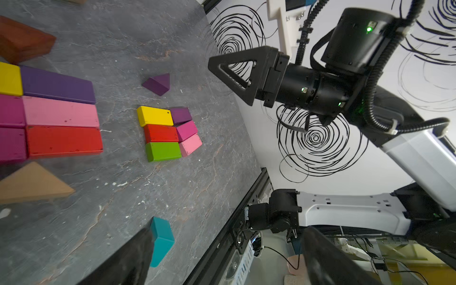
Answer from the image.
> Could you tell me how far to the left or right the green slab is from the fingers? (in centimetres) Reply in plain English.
11.2 cm to the left, approximately.
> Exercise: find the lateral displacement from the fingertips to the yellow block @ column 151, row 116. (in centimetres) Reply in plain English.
Around 13.1 cm to the left.
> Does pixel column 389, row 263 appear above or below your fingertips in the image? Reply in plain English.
Pixel column 389, row 263 appears below the fingertips in the image.
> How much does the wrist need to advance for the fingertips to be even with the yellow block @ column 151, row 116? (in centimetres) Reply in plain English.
Around 20.7 cm forward.
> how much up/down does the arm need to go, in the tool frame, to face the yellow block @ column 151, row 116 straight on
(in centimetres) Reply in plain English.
Just 0.3 cm up.
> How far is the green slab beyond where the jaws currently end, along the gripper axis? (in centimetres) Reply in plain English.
17.6 cm in the pointing direction.
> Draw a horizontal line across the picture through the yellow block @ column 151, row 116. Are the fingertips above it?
No.
